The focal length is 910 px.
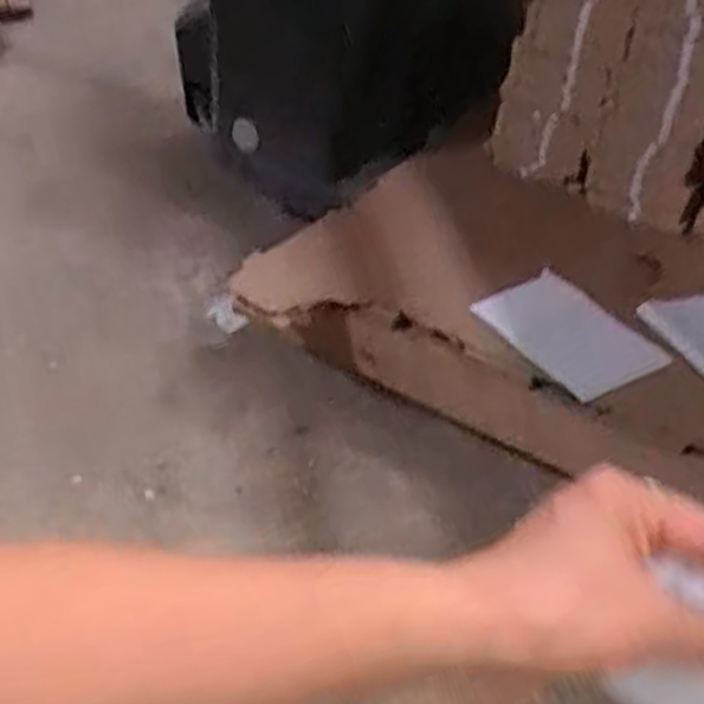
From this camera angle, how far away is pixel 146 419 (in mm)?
1195

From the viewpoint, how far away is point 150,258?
5.096 ft

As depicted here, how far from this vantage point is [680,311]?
3.497ft

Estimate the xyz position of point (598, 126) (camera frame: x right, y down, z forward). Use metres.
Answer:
(0.307, -0.284, 1.156)

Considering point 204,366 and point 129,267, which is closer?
point 204,366

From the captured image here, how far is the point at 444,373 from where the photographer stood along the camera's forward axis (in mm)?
1020

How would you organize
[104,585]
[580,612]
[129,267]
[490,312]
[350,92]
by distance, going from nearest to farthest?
[104,585] < [580,612] < [490,312] < [350,92] < [129,267]

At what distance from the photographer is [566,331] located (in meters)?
1.105

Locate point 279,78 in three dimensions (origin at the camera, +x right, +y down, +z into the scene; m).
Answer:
(-0.111, -0.422, 1.373)

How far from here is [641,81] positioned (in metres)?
1.087

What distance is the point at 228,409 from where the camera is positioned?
1186 millimetres

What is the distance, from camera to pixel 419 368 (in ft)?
3.382

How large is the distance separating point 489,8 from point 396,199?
0.318 m

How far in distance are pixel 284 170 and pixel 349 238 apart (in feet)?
0.767

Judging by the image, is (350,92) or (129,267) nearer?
(350,92)

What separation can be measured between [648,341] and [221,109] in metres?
0.727

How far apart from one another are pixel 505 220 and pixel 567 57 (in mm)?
248

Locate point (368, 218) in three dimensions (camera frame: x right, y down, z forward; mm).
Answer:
(23, -192, 1296)

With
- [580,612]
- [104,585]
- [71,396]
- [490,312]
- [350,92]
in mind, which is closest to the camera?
[104,585]

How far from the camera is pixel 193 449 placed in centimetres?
116.4

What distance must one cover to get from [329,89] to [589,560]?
1148mm

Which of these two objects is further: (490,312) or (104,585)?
(490,312)

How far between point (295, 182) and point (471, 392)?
0.589 m
